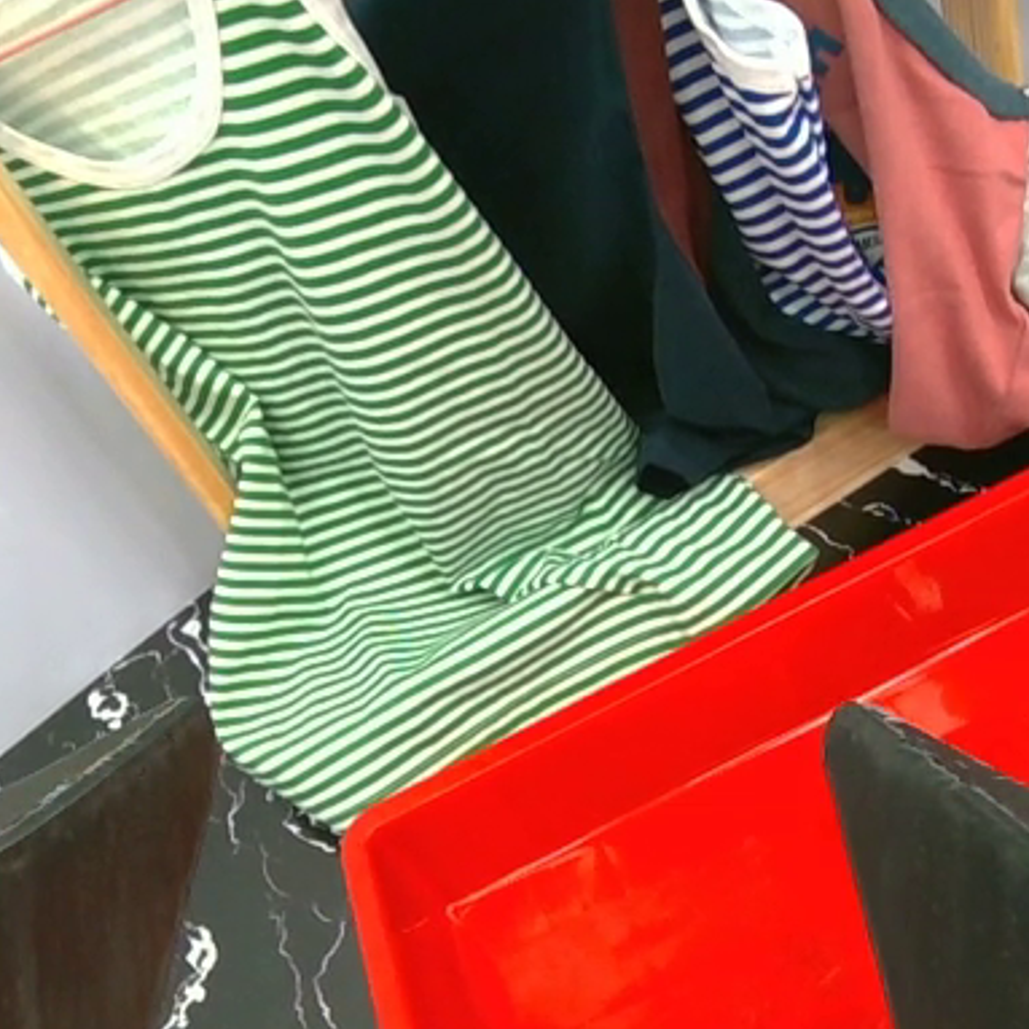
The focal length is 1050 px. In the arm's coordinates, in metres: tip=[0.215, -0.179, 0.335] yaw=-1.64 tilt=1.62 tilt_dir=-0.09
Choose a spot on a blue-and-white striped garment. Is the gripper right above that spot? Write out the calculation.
Blue-and-white striped garment: at (745, 92)
Where the gripper would land: below the image
Error right in the image ~ 0.061 m
Error up in the image ~ 0.298 m
Image right, in the arm's axes = (cos(yaw), sin(yaw)) = (cos(-1.64), sin(-1.64)) = (-0.069, -0.998)
Image up, in the arm's axes = (-sin(yaw), cos(yaw)) = (0.998, -0.069)
Move = error right * image right + error up * image up = 0.061 * (-0.069, -0.998) + 0.298 * (0.998, -0.069) = (0.293, -0.081) m
New position = tip + move = (0.215, -0.179) + (0.293, -0.081) = (0.508, -0.260) m
Length of the move = sqrt(0.293**2 + (-0.081)**2) = 0.304 m
Lined up (within 0.02 m)? 0.304 >= 0.02, so no
